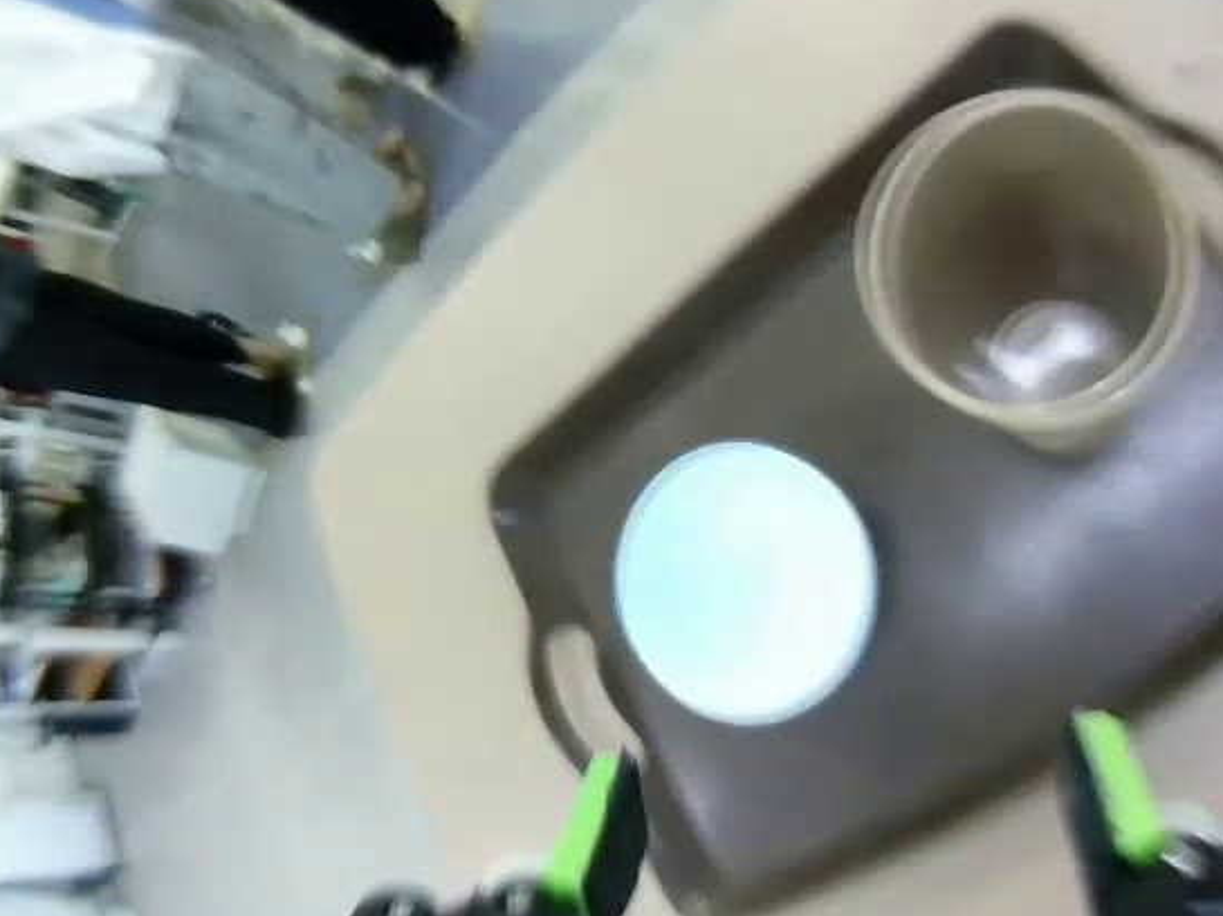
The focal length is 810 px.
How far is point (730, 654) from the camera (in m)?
0.34
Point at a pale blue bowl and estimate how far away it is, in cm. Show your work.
Location: (746, 580)
Opposite edges: (651, 675), (839, 488)
Apparent span = √((839 - 651)² + (675 - 488)²) = 265 px
Physical span ≈ 11.8 cm
Distance = focal length × physical span / apparent span = 810 × 11.8 / 265 = 36.1 cm
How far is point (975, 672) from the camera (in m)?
0.32
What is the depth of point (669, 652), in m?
0.35
